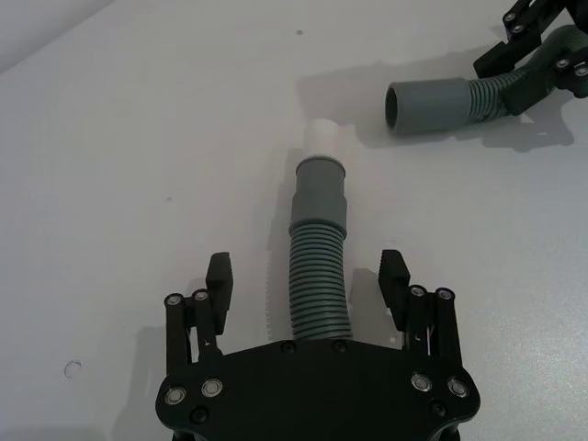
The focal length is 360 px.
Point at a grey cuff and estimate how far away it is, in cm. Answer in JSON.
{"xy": [318, 197], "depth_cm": 13.6}
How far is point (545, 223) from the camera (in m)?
0.16
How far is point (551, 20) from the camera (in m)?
0.17
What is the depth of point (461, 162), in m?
0.18
